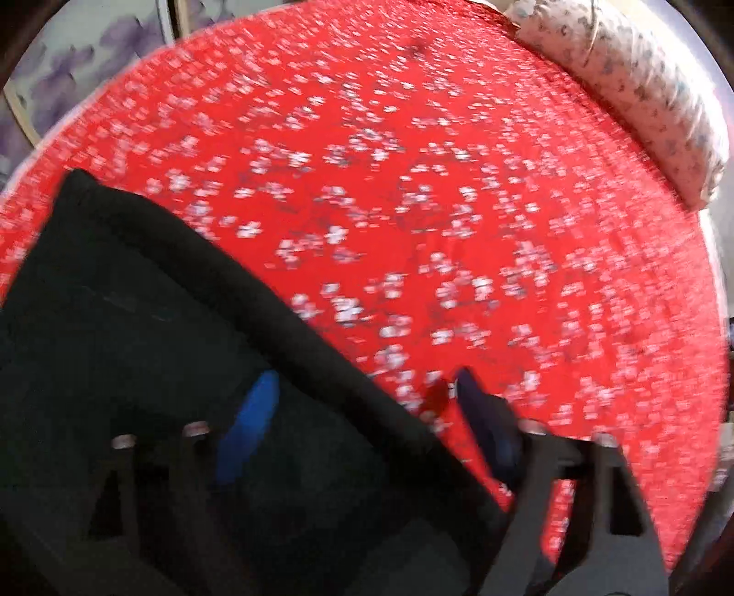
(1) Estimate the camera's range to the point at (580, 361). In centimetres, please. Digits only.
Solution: 14.7
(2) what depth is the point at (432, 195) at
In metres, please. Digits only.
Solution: 0.166
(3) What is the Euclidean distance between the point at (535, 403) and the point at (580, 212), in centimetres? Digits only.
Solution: 18.3
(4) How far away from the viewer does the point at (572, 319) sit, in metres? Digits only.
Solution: 0.156
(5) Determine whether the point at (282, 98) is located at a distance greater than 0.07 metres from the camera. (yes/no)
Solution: yes
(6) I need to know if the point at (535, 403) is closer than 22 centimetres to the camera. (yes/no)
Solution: yes
